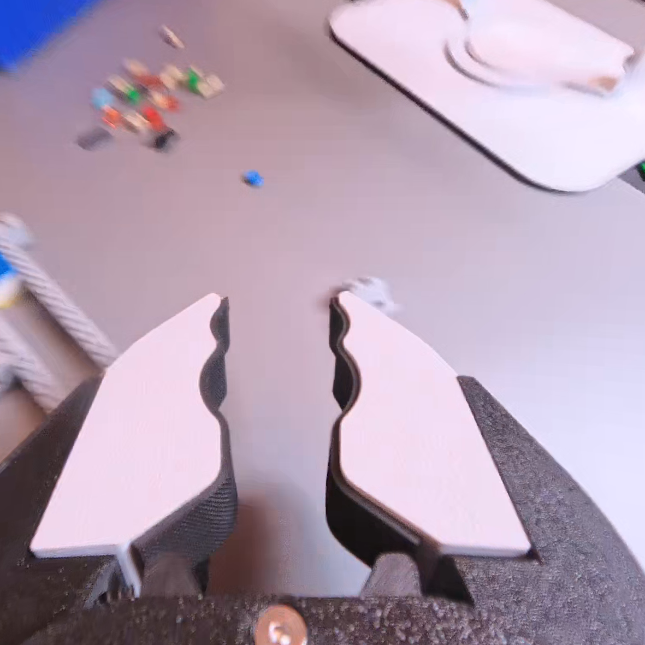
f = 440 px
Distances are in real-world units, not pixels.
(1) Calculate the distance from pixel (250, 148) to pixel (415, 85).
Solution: 12.2 cm.
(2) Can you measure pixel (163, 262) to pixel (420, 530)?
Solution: 18.2 cm.
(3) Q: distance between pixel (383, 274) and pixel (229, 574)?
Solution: 14.4 cm.
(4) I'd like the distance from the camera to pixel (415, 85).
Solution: 29.7 cm.
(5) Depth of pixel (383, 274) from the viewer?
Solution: 21.9 cm.
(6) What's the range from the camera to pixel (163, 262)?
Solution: 21.0 cm.
